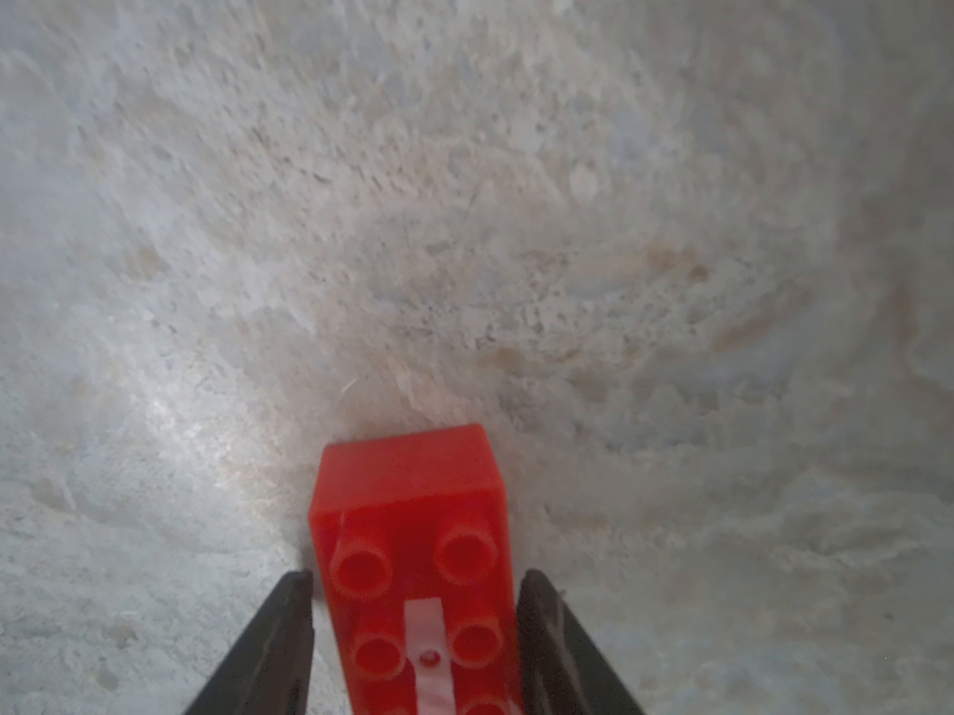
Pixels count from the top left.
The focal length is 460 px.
wrist cam up-down from the gripper's centerline to the red brick at <407, 497>: 0.03 metres up
lens-to-red brick at <407, 497> distance: 0.07 metres
